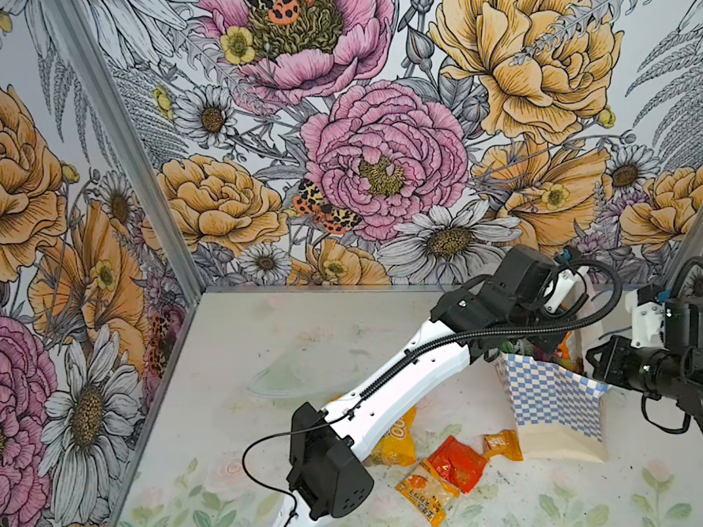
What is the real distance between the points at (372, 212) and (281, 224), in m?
0.209
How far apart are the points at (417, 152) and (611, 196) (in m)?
0.437
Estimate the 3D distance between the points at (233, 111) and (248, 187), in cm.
16.3
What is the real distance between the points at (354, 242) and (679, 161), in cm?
71.3
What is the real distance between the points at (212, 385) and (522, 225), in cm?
76.2
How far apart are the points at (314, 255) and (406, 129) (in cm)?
38.5
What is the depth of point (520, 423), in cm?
88.3
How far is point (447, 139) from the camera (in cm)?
97.7
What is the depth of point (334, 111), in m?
0.931
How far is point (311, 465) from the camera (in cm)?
58.5
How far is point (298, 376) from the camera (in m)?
1.060
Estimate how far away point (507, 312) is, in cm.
62.5
